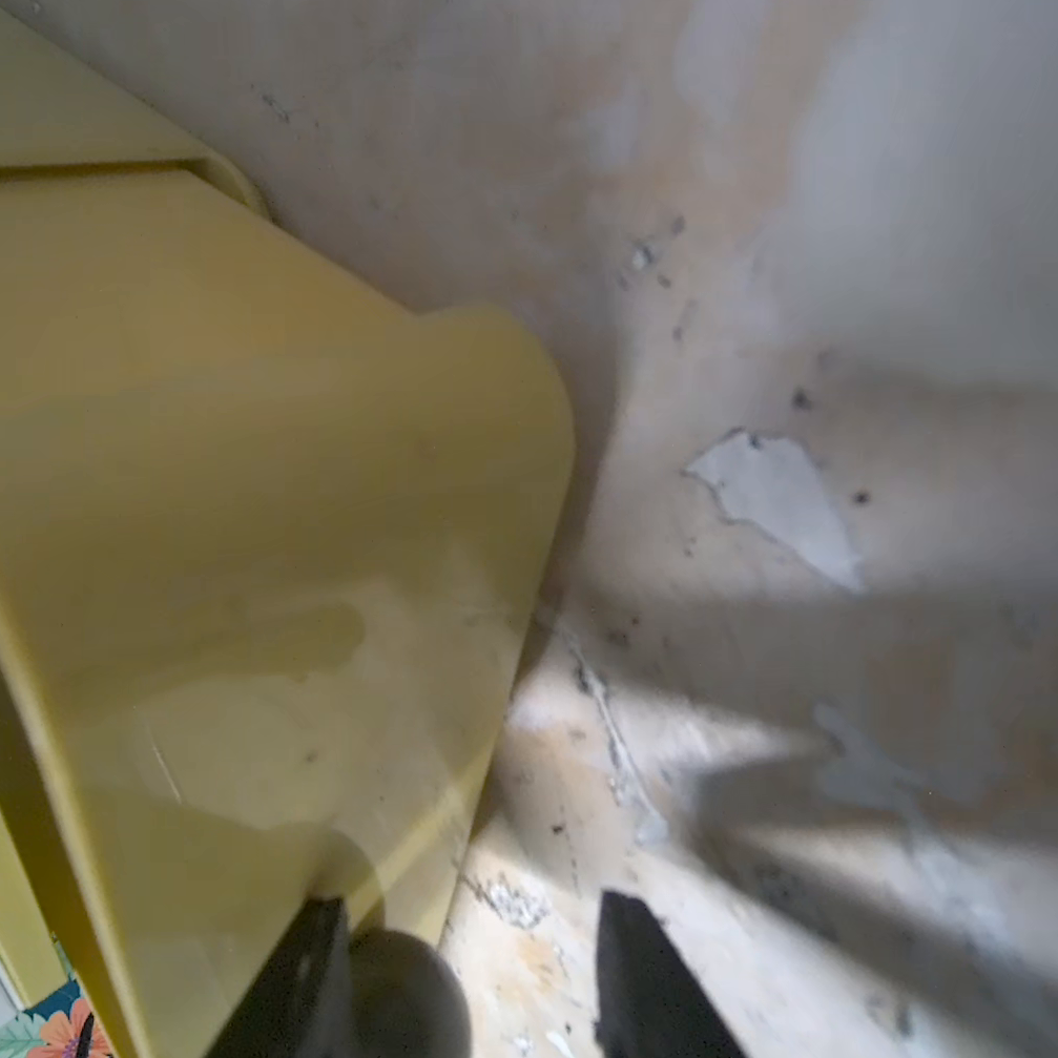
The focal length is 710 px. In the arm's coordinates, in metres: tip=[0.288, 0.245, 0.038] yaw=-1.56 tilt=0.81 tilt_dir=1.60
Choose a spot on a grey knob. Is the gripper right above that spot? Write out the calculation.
Grey knob: at (397, 1045)
Spot straight below the gripper: (588, 812)
Error right in the picture ≈ -0.001 m
Error up in the picture ≈ -0.014 m
Picture right, in the arm's axes = (cos(yaw), sin(yaw)) = (cos(-1.56), sin(-1.56)) = (0.011, -1.000)
Picture up, in the arm's axes = (-sin(yaw), cos(yaw)) = (1.000, 0.011)
Move = error right · picture right + error up · picture up = -0.001 · (0.011, -1.000) + (-0.014) · (1.000, 0.011) = (-0.014, 0.001) m
Target = tip + move = (0.288, 0.245) + (-0.014, 0.001) = (0.274, 0.246) m
Distance to move = √((-0.014)² + 0.001²) = 0.014 m
Lined up (within 0.02 m)? 0.014 < 0.02, so yes
